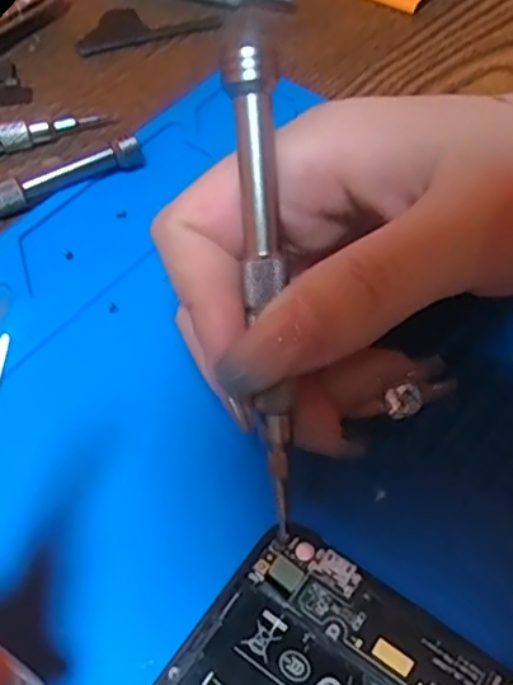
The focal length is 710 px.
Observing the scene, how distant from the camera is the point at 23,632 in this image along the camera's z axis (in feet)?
0.518

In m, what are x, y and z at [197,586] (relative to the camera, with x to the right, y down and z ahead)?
(-0.014, 0.057, 0.165)

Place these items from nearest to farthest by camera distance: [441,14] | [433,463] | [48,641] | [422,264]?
[422,264]
[48,641]
[433,463]
[441,14]

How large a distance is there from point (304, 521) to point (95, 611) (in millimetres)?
53

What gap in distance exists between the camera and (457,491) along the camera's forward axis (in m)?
0.177

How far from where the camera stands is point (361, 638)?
0.502 feet

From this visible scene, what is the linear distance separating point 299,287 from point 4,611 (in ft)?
0.327

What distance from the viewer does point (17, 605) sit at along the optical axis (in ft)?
0.529

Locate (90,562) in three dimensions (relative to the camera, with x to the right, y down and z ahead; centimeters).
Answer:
(-4.0, 5.3, 16.9)

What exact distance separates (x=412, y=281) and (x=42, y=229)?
13.6 centimetres

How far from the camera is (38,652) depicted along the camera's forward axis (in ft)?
0.510

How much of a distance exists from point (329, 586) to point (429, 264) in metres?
0.075

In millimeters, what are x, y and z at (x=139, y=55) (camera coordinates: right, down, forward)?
(-47, -115, 285)

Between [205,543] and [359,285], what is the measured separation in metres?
0.076

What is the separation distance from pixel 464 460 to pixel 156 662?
0.089 meters

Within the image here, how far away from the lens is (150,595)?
0.165m

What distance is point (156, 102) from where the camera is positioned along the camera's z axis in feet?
0.878

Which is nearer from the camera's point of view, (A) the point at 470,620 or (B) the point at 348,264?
(B) the point at 348,264

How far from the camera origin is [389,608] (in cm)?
15.7

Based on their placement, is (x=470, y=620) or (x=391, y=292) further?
(x=470, y=620)

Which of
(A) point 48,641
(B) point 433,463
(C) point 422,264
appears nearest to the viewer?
(C) point 422,264

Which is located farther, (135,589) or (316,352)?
(135,589)

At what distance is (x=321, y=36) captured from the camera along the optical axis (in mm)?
292
